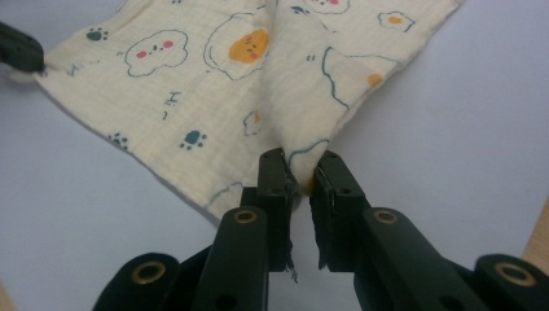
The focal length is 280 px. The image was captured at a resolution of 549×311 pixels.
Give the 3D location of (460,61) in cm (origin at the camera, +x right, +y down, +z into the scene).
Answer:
(13.0, -6.5, 19.5)

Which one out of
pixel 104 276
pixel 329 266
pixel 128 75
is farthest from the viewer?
pixel 128 75

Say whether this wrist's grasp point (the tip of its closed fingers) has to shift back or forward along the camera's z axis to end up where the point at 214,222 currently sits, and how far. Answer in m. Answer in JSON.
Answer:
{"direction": "forward", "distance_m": 0.046}

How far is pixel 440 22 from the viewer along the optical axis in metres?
0.214

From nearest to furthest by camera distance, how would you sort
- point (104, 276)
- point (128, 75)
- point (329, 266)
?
point (329, 266) < point (104, 276) < point (128, 75)

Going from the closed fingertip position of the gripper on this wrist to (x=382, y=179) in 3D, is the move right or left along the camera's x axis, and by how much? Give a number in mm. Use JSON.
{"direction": "right", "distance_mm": 54}

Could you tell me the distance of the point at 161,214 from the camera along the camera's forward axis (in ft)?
0.539

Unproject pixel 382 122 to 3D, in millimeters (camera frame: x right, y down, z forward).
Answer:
(69, -21, 179)

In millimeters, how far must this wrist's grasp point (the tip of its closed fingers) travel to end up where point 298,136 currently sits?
14

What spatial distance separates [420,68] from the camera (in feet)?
0.644

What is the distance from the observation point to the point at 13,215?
178mm

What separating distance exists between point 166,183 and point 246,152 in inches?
2.10

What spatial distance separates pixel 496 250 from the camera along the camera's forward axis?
5.52 inches

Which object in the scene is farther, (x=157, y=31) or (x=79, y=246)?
(x=157, y=31)

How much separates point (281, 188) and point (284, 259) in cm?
2.0

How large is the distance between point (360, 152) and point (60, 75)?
0.242 meters

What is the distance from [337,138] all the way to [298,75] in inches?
1.91

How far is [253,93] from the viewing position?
0.195 m

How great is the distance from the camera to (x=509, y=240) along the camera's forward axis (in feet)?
0.465

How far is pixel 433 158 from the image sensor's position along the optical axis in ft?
0.542

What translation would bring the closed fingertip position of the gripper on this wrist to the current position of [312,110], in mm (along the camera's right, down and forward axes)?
(9, -27, 15)

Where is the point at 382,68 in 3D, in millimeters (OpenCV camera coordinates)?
(72, -57, 185)

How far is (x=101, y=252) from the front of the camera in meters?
0.159

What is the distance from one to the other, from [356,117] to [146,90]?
0.153m

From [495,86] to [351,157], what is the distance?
0.110 m

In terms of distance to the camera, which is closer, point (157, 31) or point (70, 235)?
point (70, 235)
